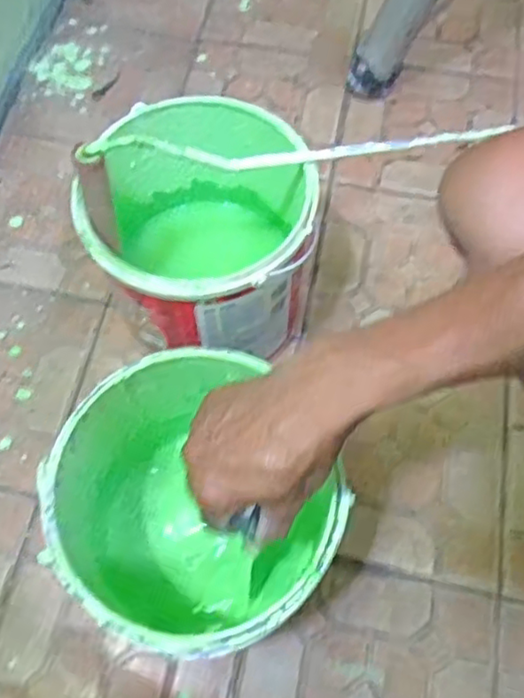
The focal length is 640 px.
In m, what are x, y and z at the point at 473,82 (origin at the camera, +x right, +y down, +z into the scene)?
(0.265, -0.334, 0.806)

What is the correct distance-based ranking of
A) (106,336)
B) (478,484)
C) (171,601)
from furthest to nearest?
(106,336) → (478,484) → (171,601)

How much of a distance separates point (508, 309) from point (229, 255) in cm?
38.2

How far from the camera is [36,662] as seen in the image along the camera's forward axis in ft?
1.685

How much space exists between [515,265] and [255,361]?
0.568 ft

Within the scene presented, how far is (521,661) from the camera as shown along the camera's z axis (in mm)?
522

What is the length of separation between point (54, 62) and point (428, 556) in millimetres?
732

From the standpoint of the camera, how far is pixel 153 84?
820mm

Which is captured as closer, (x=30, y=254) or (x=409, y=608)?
(x=409, y=608)

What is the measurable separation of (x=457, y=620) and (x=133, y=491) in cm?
28.6

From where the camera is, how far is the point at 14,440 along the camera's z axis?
1.946ft

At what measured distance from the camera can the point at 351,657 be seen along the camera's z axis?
0.520 meters

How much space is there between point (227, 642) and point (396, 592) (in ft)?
0.758

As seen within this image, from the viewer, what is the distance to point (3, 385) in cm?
61.6

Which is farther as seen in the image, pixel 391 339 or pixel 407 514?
pixel 407 514

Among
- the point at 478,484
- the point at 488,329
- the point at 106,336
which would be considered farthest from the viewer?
the point at 106,336

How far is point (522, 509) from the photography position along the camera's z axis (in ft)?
1.868

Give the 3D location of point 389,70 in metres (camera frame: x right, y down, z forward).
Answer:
(0.146, -0.321, 0.736)

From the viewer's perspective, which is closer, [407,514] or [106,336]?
[407,514]

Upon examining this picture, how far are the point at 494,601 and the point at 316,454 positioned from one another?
1.044 feet

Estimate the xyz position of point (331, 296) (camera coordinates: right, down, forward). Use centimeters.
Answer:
(7.0, -5.4, 65.1)

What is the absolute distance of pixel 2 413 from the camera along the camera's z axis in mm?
604

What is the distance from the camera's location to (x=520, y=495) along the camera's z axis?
22.54 inches
